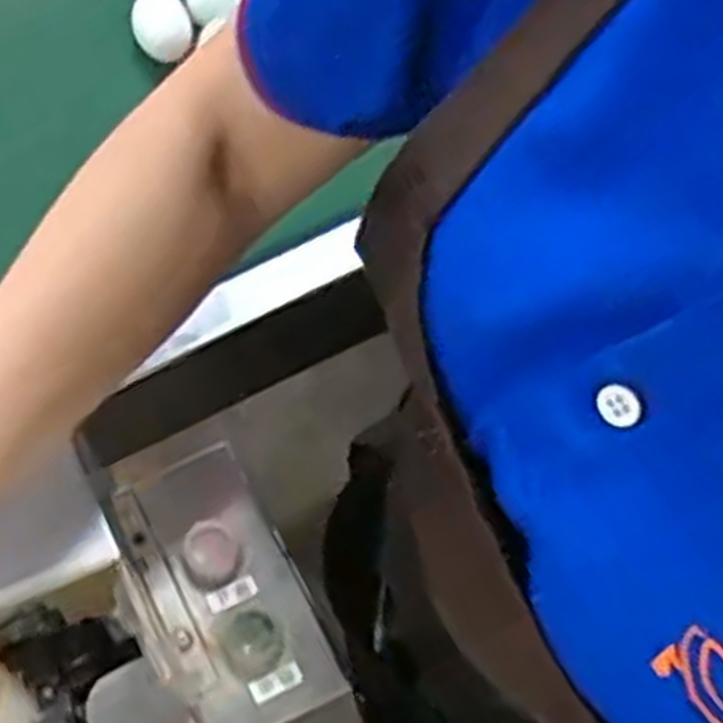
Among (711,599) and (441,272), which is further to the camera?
(441,272)

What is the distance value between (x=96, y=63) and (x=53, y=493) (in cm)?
41.8

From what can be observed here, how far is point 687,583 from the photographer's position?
24.6 centimetres

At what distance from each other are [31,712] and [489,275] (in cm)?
35.5

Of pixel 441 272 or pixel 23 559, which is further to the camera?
pixel 23 559

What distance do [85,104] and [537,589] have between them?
65.6 centimetres

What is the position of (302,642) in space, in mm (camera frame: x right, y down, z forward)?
(-31, 147, 540)

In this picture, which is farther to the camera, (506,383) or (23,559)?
(23,559)

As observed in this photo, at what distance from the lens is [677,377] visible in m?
0.243

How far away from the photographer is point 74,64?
2.709 ft

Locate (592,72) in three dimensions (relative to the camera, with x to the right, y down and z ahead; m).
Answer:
(0.055, -0.070, 0.269)

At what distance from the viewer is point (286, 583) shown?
53.6 centimetres

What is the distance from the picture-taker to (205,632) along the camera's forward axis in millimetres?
534

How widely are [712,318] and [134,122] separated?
10.67 inches

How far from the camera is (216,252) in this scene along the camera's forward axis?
1.466 ft

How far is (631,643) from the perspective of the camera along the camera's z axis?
0.845ft

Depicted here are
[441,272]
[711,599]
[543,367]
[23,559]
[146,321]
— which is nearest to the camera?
[711,599]

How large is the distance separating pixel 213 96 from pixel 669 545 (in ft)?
0.864

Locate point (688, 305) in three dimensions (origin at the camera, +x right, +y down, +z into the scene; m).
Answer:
(0.069, -0.012, 0.238)

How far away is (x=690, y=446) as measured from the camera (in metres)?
0.244

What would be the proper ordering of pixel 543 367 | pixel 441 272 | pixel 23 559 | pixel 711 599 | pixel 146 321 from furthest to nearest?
pixel 23 559
pixel 146 321
pixel 441 272
pixel 543 367
pixel 711 599

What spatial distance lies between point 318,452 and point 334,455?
0.080ft

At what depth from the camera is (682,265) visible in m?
0.240
